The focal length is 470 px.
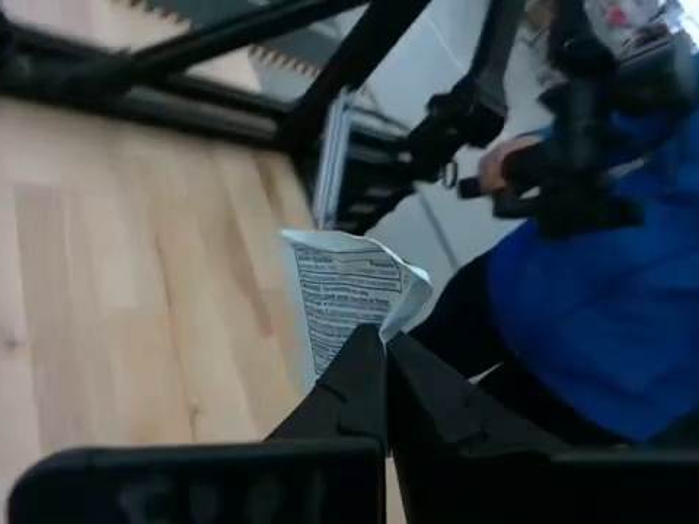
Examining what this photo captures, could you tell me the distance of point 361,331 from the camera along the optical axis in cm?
10.5

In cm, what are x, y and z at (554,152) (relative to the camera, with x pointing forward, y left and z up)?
(47.2, -20.4, 10.9)

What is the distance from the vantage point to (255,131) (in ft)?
1.68

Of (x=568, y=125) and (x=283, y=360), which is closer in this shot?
(x=283, y=360)

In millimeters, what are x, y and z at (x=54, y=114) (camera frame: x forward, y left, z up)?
(381, 242, 121)

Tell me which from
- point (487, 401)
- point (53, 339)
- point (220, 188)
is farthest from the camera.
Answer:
point (220, 188)

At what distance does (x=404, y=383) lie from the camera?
81 mm

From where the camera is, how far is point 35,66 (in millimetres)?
367

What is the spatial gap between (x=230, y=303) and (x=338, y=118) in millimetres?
233

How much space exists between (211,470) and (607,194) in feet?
1.68

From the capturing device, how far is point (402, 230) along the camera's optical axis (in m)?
2.21

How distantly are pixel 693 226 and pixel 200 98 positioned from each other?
0.55 meters

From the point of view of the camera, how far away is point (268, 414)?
357mm

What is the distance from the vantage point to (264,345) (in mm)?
389

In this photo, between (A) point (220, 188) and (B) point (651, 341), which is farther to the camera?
(B) point (651, 341)

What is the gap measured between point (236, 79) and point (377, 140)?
0.691ft

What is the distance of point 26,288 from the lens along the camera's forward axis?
299mm
